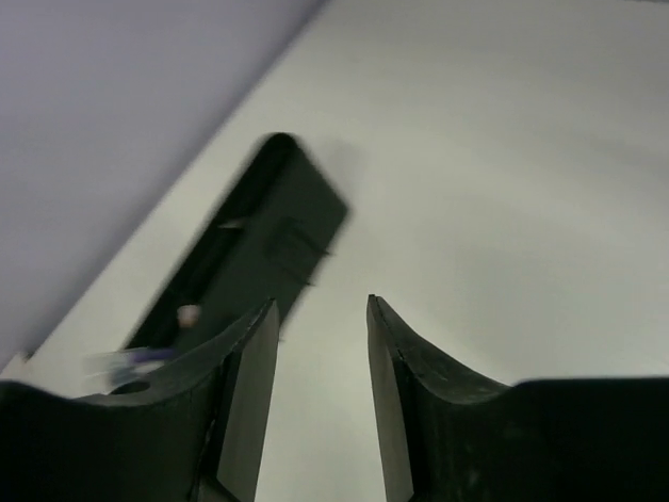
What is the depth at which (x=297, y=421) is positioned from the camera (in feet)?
1.10

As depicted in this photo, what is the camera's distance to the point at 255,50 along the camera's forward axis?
583 millimetres

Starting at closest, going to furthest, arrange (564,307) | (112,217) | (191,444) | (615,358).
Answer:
(191,444) → (615,358) → (564,307) → (112,217)

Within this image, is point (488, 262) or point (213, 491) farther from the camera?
point (488, 262)

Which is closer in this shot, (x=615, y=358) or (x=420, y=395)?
(x=420, y=395)

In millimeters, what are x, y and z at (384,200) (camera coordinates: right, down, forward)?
(46, -47, 395)

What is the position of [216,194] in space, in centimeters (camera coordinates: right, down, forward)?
(-14.5, -6.9, 51.9)

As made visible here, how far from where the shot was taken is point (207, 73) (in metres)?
0.56

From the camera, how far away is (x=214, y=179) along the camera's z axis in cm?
53.6

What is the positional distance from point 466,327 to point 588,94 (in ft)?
0.73

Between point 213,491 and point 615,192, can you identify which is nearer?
point 213,491

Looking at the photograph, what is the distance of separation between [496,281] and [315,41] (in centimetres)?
42.9

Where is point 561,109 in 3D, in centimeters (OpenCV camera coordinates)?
(19.1, -11.9, 35.0)

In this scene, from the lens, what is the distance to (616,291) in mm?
272

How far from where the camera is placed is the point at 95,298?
0.55m

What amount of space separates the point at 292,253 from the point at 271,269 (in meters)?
0.02

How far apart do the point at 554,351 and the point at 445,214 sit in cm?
13.7

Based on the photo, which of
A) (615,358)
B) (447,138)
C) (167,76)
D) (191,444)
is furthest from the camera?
(167,76)

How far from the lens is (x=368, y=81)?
482 millimetres

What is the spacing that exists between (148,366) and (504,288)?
27.5 centimetres

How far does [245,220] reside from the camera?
0.33 meters

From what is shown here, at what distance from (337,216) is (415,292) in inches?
4.04

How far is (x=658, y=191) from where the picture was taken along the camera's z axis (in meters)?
0.29
